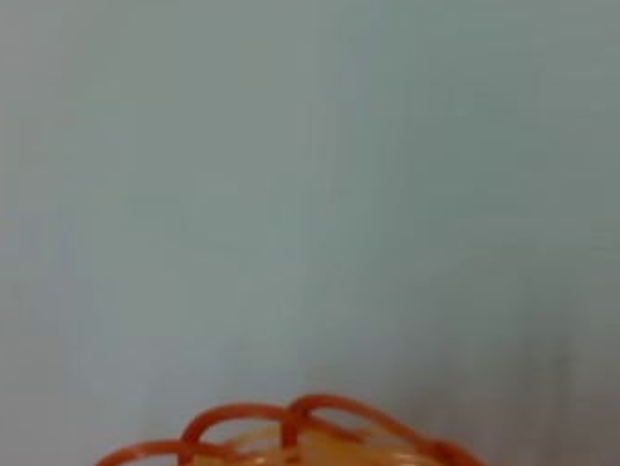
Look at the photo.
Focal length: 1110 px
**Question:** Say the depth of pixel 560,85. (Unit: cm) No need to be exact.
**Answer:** approximately 29 cm

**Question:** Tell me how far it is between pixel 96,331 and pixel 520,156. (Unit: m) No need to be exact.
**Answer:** approximately 0.16 m

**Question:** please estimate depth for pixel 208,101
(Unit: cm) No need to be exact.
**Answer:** approximately 38 cm

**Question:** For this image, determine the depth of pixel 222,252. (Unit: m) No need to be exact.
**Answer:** approximately 0.35 m

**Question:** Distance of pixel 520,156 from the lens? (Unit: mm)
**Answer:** approximately 287 mm

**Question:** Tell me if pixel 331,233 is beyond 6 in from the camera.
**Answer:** yep

